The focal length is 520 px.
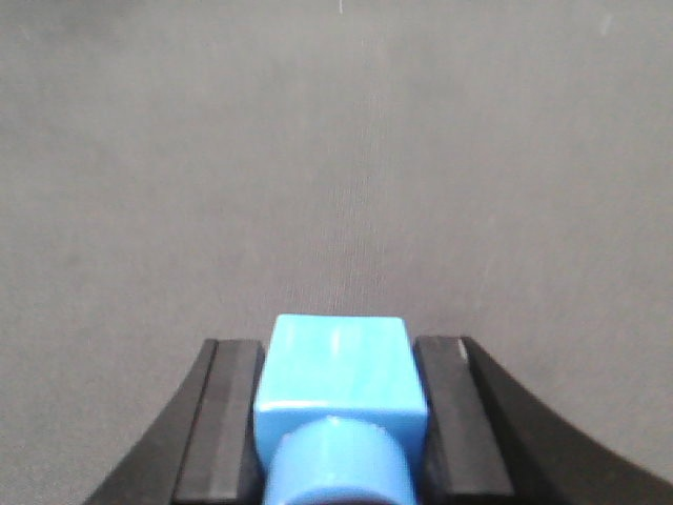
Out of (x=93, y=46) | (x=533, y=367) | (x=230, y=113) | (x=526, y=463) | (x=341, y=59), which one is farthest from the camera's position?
(x=93, y=46)

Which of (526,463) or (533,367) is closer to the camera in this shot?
(526,463)

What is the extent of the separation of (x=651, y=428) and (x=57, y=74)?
66.3 cm

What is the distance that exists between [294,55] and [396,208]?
0.261m

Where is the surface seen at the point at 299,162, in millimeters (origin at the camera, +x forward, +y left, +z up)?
(483, 34, 68)

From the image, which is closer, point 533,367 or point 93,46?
point 533,367

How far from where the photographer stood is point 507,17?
605 millimetres

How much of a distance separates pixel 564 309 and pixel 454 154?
6.87 inches

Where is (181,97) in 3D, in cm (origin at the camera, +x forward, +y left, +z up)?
(56.3, 16.6, 15.0)

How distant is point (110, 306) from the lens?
396mm

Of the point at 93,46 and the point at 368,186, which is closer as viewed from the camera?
the point at 368,186

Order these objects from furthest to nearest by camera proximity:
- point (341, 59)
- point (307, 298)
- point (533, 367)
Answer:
point (341, 59)
point (307, 298)
point (533, 367)

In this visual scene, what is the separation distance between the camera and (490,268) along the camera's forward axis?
0.390 meters

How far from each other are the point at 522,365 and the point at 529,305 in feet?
0.156

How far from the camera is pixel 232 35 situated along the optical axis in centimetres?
63.1

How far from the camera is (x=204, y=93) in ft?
1.849

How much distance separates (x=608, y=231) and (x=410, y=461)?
36.9 cm

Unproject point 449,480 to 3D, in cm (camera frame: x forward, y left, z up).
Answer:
(10.0, -2.2, -4.7)

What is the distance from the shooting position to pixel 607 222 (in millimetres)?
410

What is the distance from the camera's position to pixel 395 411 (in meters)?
0.091

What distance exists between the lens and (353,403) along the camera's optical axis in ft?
0.301

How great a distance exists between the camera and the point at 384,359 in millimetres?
103

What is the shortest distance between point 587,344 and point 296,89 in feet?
1.220
